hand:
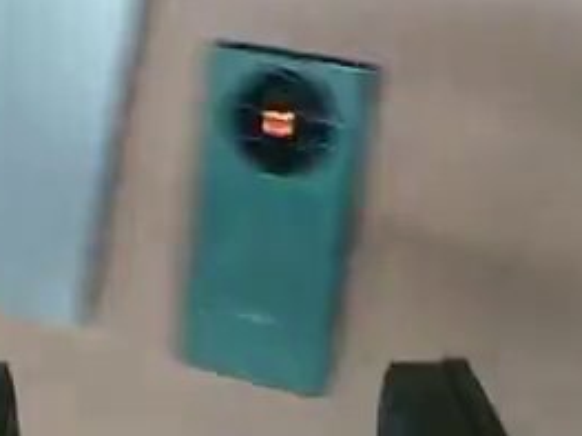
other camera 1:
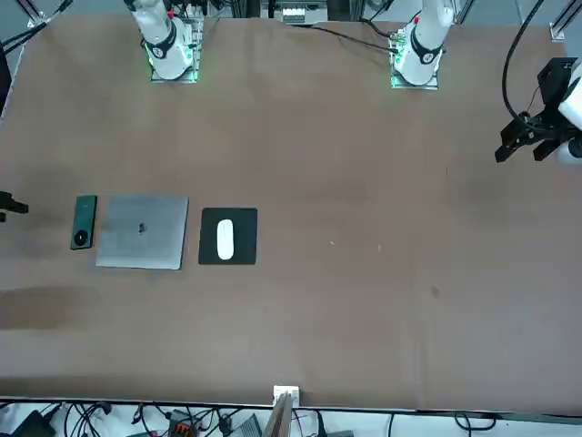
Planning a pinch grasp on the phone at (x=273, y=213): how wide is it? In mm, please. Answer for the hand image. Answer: 73 millimetres
